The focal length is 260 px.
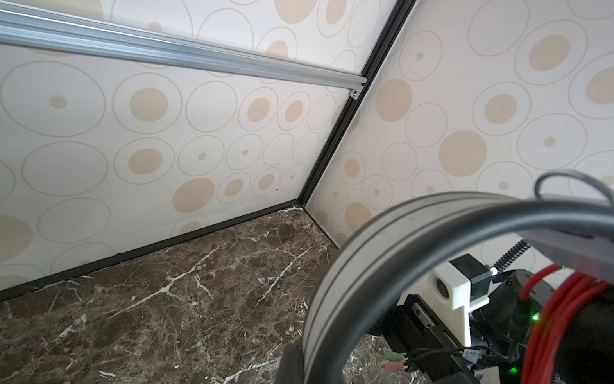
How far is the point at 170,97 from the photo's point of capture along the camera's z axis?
0.454 m

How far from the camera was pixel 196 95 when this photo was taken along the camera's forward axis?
1.577 ft

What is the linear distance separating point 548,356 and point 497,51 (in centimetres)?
63.8

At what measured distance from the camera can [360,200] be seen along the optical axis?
0.853 m

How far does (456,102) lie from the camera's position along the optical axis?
0.632 meters

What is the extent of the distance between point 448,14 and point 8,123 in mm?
809

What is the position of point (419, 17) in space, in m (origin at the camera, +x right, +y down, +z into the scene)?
(0.273, -0.393, 0.658)

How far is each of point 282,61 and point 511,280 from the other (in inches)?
19.34

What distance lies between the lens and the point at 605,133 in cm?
48.3

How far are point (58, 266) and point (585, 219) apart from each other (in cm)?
72.1

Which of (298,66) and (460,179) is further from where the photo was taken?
(460,179)

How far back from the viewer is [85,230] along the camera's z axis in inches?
19.89

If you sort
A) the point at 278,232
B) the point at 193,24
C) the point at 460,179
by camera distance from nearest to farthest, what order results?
the point at 193,24
the point at 460,179
the point at 278,232

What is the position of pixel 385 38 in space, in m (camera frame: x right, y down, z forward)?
(0.203, -0.366, 0.695)

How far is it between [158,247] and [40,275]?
0.202 m

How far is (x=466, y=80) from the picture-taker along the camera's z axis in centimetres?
61.3

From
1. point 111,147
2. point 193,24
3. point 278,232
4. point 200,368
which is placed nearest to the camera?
point 193,24

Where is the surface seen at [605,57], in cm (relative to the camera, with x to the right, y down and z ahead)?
(52.5, -21.9, 47.0)

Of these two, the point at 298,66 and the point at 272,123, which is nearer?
the point at 298,66

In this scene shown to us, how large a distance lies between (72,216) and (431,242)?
60.8 centimetres

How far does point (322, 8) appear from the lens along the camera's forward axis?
533 mm

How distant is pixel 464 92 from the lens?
619 mm
